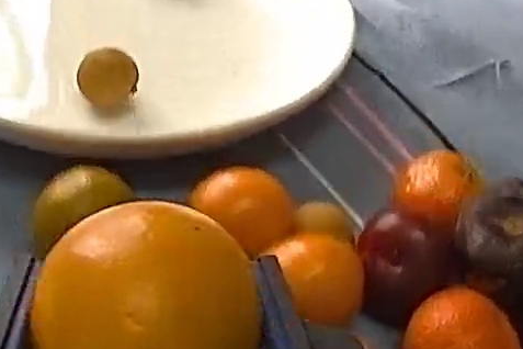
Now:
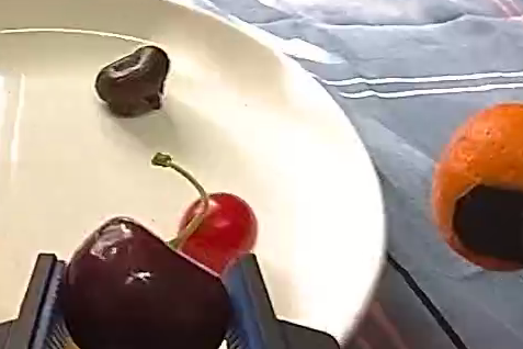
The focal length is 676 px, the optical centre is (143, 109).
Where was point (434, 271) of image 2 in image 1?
[409, 77]
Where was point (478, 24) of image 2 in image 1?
out of view
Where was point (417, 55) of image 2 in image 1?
out of view
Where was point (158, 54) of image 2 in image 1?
out of view
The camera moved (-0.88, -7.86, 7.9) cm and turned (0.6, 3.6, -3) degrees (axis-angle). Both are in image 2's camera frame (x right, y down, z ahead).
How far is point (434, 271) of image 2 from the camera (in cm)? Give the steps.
Match in image 1: (409, 77)
Lens distortion: too large to triangulate
Depth by eye: about 27.4 cm
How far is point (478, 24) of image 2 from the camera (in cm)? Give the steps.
Match in image 1: out of view, so can't triangulate
Depth by eye: about 49.2 cm
